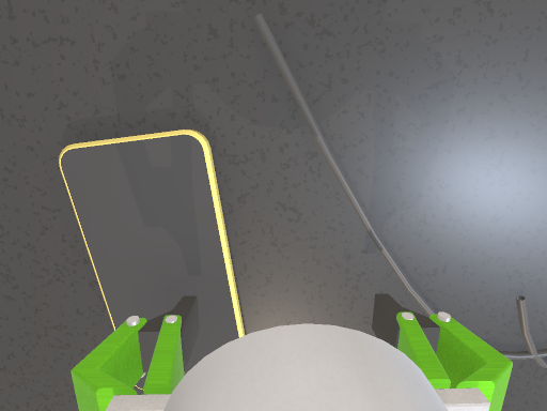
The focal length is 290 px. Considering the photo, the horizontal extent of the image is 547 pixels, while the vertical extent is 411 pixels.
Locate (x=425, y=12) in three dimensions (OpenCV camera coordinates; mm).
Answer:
(65, -82, 123)

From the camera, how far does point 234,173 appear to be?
5.63 inches

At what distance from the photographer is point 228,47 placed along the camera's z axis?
5.00 inches

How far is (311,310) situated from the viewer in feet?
0.544

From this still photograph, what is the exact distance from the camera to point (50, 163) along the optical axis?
141 mm

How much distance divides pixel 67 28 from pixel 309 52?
4.11 inches

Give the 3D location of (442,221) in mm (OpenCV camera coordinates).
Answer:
(88, 8, 151)

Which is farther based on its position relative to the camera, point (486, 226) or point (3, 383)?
point (3, 383)

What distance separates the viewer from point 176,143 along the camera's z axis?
131 millimetres

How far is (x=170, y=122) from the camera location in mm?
136

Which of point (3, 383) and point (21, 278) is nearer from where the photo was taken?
point (21, 278)

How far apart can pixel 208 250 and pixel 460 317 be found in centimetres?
14.9

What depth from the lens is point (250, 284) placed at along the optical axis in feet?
0.527

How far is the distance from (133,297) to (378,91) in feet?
0.523

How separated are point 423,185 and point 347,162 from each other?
0.041 meters

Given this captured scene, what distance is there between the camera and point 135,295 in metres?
0.153

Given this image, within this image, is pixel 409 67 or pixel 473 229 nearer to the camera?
pixel 409 67
